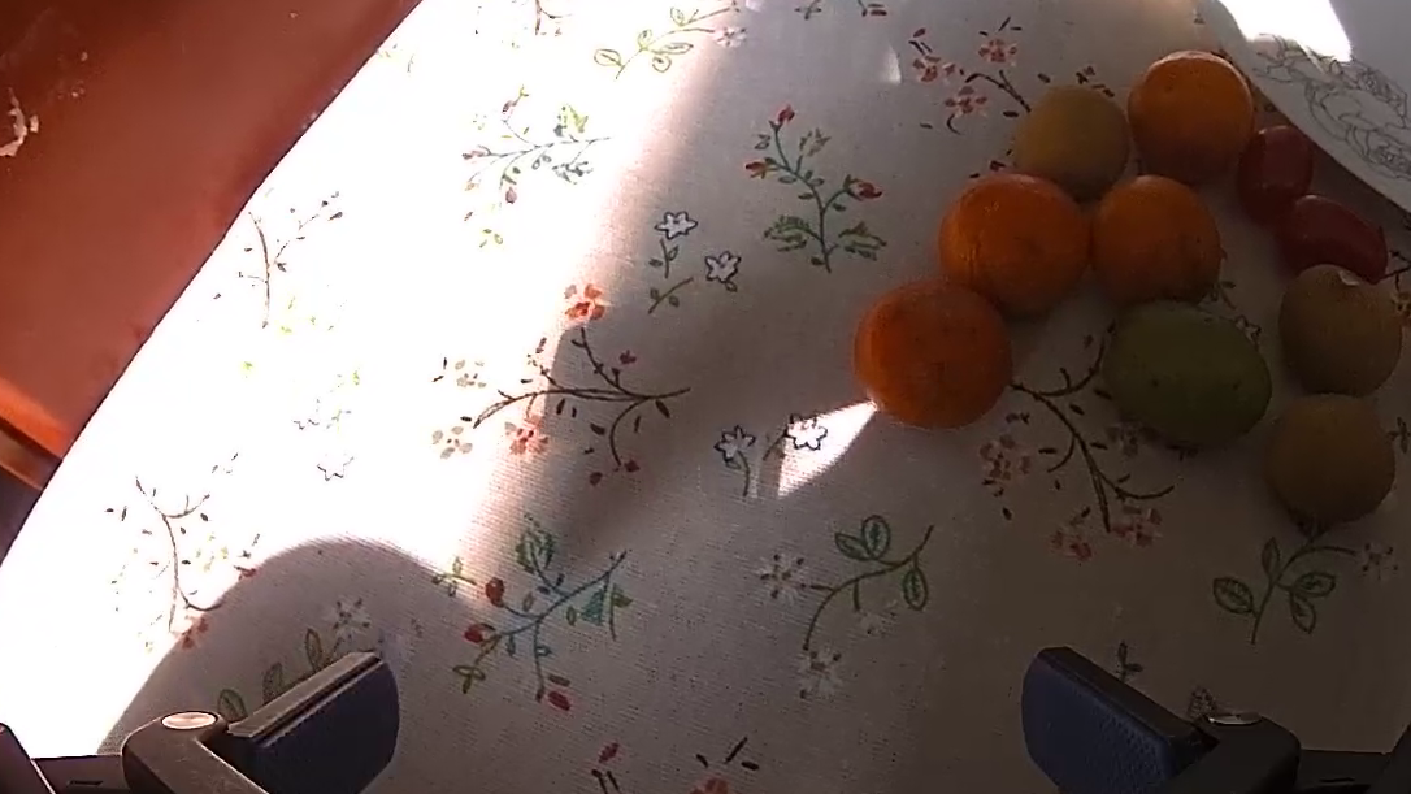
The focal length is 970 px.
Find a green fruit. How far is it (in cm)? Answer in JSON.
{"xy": [1182, 371], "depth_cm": 17.7}
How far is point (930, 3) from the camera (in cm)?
25.7
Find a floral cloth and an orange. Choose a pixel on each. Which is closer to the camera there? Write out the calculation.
Floral cloth: at (504, 400), depth ≈ 22.2 cm
Orange: at (930, 342), depth ≈ 18.6 cm
Depths: 18.6 < 22.2
Answer: orange
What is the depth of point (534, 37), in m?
0.28
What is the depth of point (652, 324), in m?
0.23
